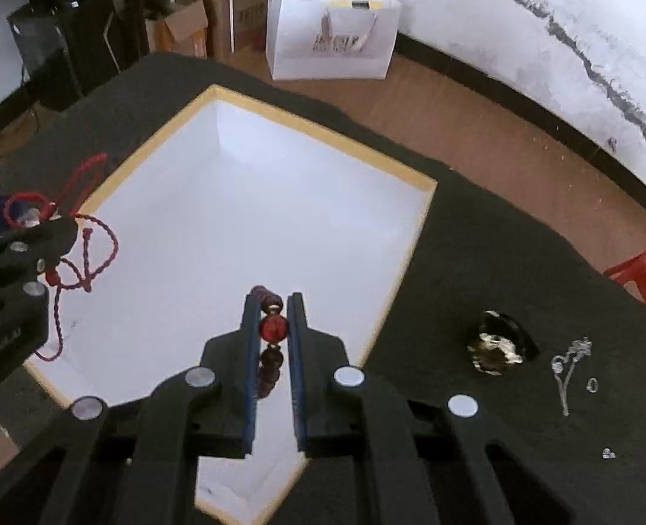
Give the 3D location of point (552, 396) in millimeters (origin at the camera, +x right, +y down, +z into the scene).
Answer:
(272, 163, 348)

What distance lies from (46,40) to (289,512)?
1221 millimetres

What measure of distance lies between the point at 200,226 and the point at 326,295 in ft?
0.491

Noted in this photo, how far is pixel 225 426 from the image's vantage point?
71 mm

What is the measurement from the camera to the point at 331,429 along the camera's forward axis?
7.3cm

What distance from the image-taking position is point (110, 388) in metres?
0.279

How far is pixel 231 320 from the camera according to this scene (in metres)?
0.333

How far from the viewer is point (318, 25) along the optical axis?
3.249 ft

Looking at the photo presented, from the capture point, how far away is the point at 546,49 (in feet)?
3.513

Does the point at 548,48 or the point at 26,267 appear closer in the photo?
the point at 26,267

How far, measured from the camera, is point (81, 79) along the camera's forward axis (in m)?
0.819

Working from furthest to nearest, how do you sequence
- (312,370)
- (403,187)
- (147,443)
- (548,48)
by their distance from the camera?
(548,48)
(403,187)
(312,370)
(147,443)

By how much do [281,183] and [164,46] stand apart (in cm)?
91.9

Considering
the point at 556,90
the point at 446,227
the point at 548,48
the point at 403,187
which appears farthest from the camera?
the point at 556,90

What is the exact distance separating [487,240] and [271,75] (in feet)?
3.548

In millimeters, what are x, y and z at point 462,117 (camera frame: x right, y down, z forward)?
(561, -540, 1272)

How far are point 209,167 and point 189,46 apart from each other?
935mm

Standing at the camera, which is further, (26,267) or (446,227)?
(446,227)

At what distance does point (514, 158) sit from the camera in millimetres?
1224

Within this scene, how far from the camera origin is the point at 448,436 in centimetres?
7.0

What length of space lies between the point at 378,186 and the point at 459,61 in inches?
52.70

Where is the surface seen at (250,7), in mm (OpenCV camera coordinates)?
(-250, -965, 1127)
